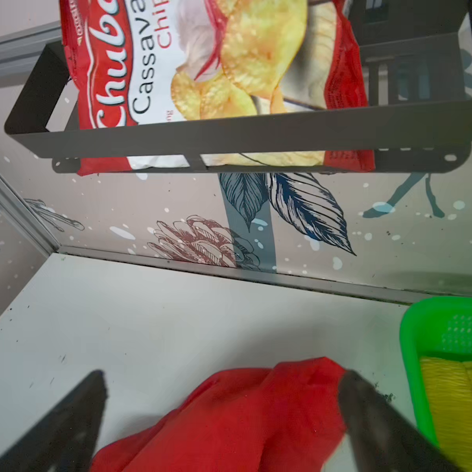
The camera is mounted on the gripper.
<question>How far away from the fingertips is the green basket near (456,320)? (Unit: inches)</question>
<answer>14.9 inches</answer>
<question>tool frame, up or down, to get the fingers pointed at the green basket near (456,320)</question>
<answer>down</answer>
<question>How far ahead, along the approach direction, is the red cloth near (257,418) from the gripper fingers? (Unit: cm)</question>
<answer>10.2 centimetres</answer>
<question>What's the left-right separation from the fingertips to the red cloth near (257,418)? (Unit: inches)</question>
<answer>right 1.5 inches</answer>
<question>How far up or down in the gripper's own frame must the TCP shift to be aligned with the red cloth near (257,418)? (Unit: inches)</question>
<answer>down 7.8 inches</answer>
